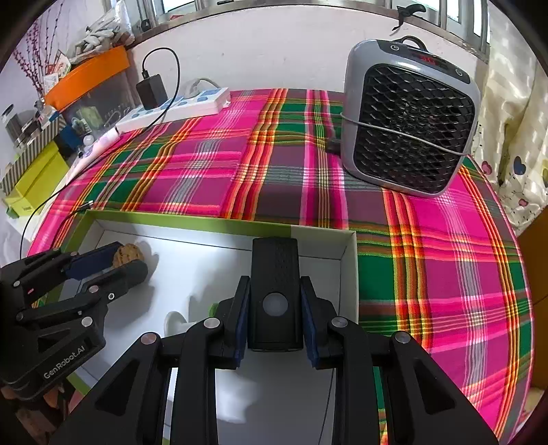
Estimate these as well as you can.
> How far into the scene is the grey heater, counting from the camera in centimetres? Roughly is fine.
Approximately 11 cm.
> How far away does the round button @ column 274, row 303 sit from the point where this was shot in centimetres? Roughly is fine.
It's about 10 cm away.
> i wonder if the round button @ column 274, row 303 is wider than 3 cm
nope
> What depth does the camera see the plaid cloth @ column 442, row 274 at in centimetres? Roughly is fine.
Maybe 13 cm.
